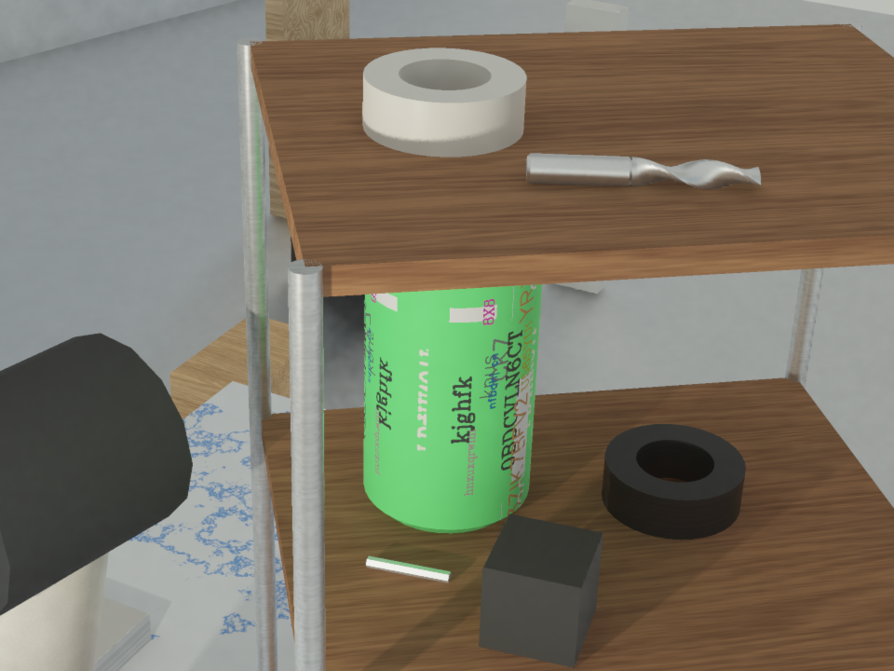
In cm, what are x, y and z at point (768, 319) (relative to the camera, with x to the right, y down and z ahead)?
(60.4, -3.1, 302.6)

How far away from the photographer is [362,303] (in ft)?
9.949

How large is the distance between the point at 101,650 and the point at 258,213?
0.510 m

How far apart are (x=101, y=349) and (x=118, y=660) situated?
522 mm

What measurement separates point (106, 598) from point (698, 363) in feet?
6.150

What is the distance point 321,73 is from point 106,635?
601 millimetres

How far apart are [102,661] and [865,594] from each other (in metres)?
0.613

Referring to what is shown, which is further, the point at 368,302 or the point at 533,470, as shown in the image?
the point at 533,470

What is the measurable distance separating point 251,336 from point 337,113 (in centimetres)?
15.5

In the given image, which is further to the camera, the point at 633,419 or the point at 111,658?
the point at 111,658

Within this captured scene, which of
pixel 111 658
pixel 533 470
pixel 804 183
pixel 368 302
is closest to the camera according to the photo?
pixel 804 183

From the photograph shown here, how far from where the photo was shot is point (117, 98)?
3951 millimetres

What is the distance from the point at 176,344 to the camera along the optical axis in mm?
2871

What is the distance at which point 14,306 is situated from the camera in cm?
298.0

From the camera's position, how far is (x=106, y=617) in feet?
3.639

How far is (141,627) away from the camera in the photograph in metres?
1.109

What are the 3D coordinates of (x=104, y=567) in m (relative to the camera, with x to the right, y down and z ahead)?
(-0.138, 0.093, 0.649)

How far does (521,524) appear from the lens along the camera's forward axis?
0.589 m

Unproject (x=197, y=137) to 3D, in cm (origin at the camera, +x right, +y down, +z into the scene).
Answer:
(-57.8, -45.9, 374.1)

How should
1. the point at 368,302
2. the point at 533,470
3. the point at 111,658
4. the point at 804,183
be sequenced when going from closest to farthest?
1. the point at 804,183
2. the point at 368,302
3. the point at 533,470
4. the point at 111,658

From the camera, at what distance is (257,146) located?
2.143ft

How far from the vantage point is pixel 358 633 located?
1.926 ft

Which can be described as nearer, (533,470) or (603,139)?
(603,139)
